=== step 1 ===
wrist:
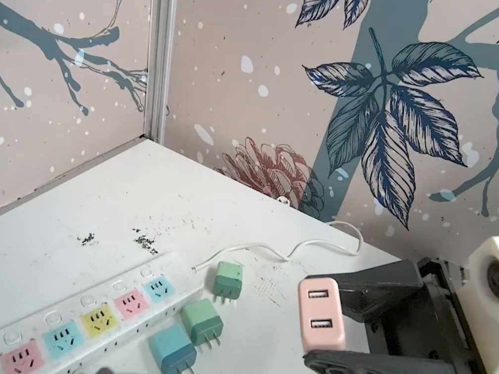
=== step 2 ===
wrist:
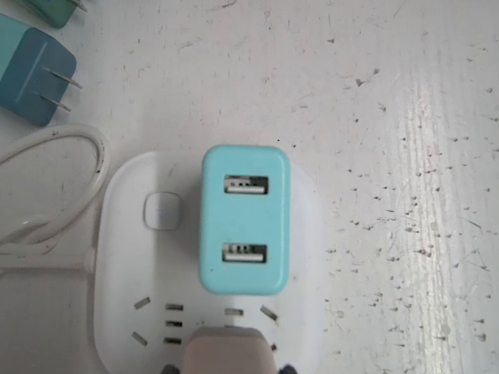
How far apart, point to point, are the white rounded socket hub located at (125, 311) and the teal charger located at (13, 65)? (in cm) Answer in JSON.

{"estimate_cm": 12.4}

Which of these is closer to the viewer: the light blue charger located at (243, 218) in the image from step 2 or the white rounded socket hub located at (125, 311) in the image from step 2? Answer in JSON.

{"estimate": "light blue charger"}

